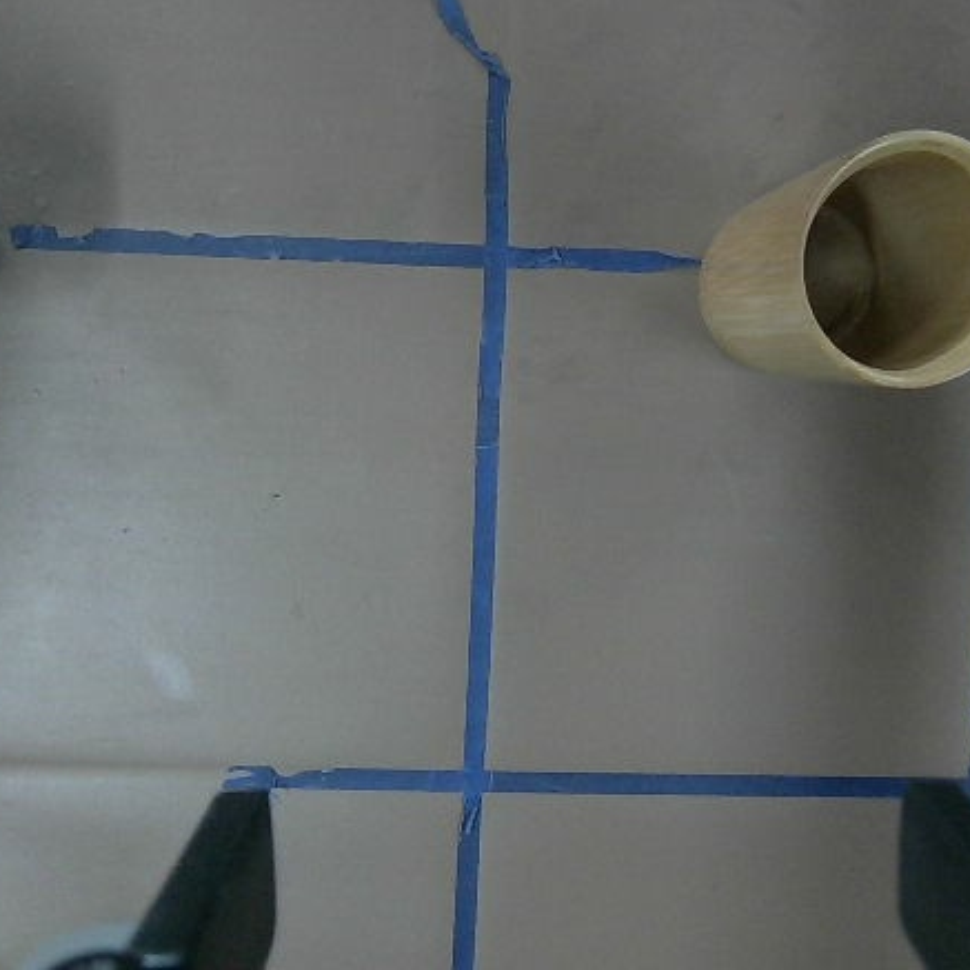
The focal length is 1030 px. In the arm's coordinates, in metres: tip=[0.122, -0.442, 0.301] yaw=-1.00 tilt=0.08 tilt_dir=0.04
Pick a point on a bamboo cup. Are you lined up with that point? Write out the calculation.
Bamboo cup: at (882, 269)
Where the gripper would land: (504, 552)
Offset right in the image ≈ 0.164 m
Offset up in the image ≈ 0.123 m
Image right, in the arm's axes = (cos(yaw), sin(yaw)) = (cos(-1.00), sin(-1.00)) = (0.540, -0.841)
Image up, in the arm's axes = (-sin(yaw), cos(yaw)) = (0.841, 0.540)
Move = offset right × image right + offset up × image up = 0.164 × (0.540, -0.841) + 0.123 × (0.841, 0.540) = (0.192, -0.072) m
Target = tip + move = (0.122, -0.442) + (0.192, -0.072) = (0.314, -0.514) m
Length of the move = √(0.192² + (-0.072)²) = 0.205 m
Lined up (within 0.02 m)? 0.205 ≥ 0.02, so no
